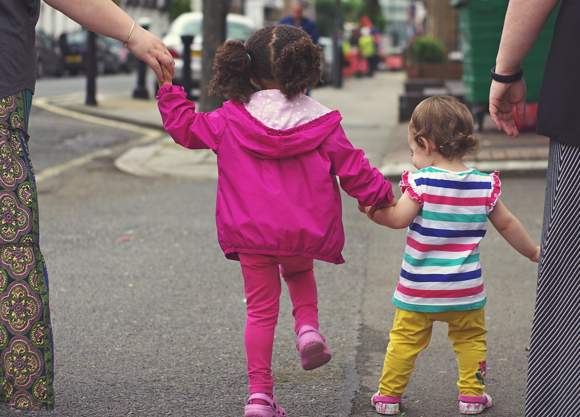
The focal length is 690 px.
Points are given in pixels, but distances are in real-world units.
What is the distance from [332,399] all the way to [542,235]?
1031 mm

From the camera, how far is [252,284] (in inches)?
94.7

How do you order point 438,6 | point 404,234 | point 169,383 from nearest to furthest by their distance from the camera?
1. point 169,383
2. point 404,234
3. point 438,6

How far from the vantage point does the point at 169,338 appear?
10.7ft

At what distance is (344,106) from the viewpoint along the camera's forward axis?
50.7 feet

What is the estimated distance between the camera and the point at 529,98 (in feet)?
27.4

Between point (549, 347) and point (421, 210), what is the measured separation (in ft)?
2.11

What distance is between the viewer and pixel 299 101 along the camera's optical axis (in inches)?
94.1

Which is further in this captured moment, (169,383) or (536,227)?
(536,227)

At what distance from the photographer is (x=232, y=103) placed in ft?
7.90

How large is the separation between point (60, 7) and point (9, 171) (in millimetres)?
571

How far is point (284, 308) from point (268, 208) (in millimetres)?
1498

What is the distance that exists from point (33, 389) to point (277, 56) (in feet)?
4.38

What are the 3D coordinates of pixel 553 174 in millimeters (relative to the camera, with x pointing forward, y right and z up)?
(1993, 759, 98)

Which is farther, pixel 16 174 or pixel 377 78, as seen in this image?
pixel 377 78

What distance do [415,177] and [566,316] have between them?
2.36ft

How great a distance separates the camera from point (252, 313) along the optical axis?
2412 mm

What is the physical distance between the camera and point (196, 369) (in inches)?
114

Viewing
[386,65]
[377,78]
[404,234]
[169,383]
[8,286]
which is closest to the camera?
[8,286]

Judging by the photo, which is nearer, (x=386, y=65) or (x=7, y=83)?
(x=7, y=83)

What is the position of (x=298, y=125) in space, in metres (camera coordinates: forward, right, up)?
(2.34, 0.03, 0.28)

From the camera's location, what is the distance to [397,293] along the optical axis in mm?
2451

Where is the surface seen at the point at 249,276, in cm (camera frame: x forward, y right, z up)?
(239, -14, -24)
